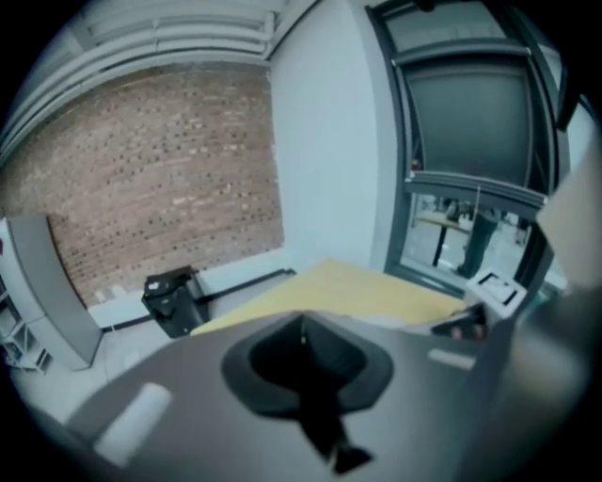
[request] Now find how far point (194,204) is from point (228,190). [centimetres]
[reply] 34.0
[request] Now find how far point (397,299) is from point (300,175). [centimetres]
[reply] 108.0
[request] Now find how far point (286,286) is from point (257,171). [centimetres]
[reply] 126.5
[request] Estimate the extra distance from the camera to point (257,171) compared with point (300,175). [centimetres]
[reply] 20.4
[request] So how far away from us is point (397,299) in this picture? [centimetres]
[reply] 35.0
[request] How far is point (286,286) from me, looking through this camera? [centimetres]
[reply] 47.2
